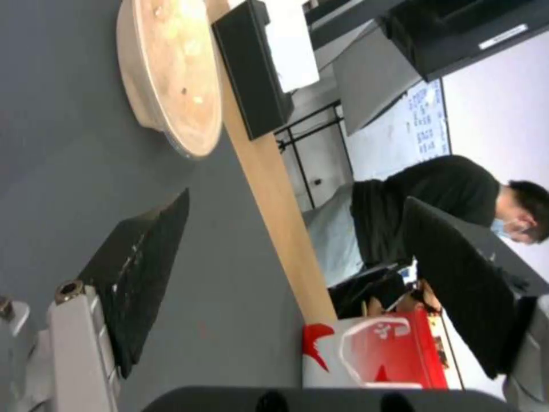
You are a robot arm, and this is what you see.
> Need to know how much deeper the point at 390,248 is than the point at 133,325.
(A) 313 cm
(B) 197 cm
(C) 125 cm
C
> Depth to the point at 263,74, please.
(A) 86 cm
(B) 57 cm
B
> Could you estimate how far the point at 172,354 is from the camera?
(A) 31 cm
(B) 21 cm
A
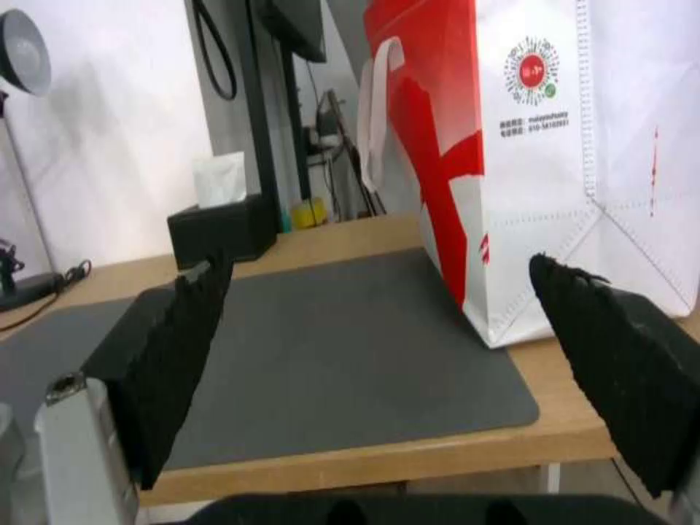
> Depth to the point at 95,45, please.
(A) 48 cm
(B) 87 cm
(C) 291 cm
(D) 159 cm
B
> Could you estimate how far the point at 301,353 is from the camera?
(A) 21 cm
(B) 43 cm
B
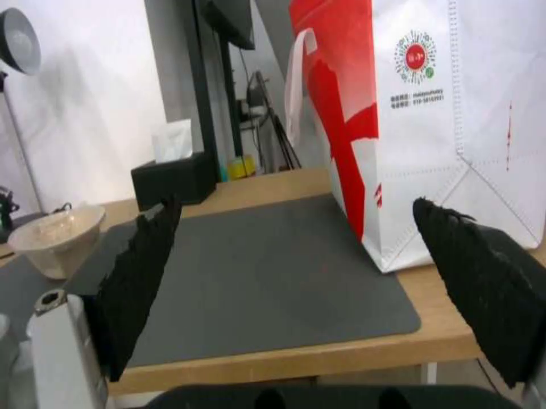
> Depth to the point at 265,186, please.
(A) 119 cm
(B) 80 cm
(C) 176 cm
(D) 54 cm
B
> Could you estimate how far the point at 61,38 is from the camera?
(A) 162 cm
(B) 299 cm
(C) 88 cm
C
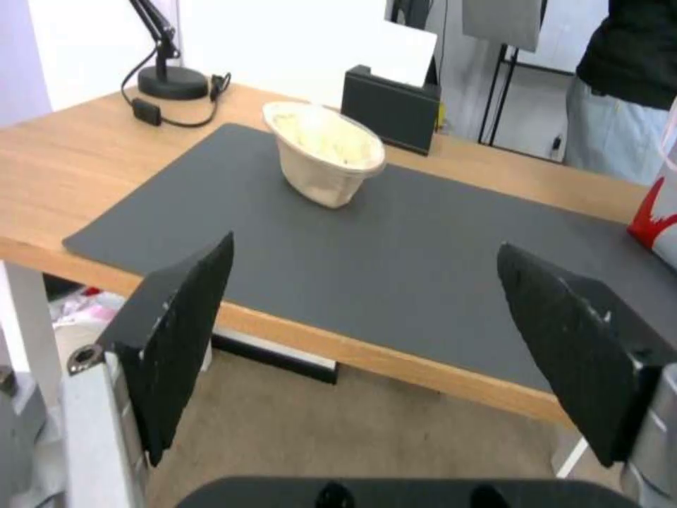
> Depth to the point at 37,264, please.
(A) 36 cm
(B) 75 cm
A
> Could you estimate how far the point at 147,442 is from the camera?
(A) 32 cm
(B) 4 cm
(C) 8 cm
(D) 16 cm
C
